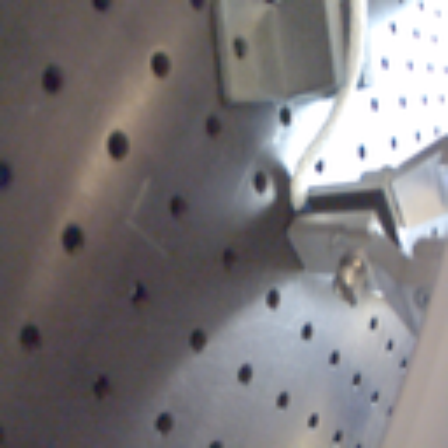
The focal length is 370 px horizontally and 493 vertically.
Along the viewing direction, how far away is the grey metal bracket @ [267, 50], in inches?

It's 5.2 inches away.

